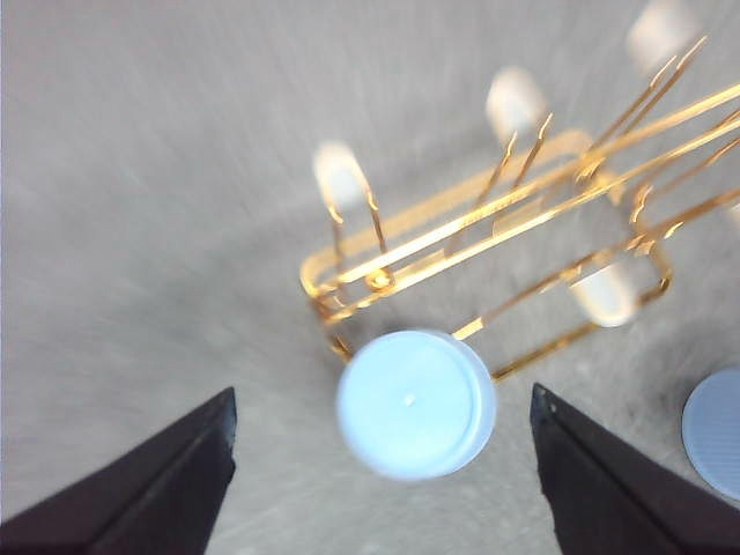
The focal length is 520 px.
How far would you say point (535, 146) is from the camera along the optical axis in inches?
15.82

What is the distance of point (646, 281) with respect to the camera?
0.38 meters

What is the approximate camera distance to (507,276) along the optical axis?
1.237 ft

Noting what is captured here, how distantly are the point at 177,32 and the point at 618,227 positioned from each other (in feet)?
1.23

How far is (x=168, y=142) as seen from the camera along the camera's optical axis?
0.40 meters

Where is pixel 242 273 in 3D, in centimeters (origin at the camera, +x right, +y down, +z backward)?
(-10.2, -0.2, -37.5)

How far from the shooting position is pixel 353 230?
384 mm

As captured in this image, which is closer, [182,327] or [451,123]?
[182,327]

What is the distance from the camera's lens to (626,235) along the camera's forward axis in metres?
0.39

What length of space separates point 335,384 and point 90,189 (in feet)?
0.76

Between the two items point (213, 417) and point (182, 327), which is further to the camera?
point (182, 327)

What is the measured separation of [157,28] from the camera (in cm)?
42.2

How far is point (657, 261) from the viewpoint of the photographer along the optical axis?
38.0 cm

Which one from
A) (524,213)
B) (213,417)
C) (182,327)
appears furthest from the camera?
(524,213)

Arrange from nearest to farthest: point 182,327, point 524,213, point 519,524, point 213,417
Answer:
point 213,417
point 519,524
point 182,327
point 524,213

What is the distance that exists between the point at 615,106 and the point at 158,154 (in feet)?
1.15

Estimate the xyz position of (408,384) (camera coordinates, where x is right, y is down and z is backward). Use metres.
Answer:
(0.011, 0.050, -0.245)

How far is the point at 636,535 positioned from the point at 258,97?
0.40 m

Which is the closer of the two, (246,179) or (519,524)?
(519,524)

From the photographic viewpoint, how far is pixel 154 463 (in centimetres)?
9.0

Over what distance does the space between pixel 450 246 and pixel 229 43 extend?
0.24 m

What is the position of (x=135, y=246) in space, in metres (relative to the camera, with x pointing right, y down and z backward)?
(-0.179, -0.021, -0.378)

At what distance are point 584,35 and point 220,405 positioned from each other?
430 mm
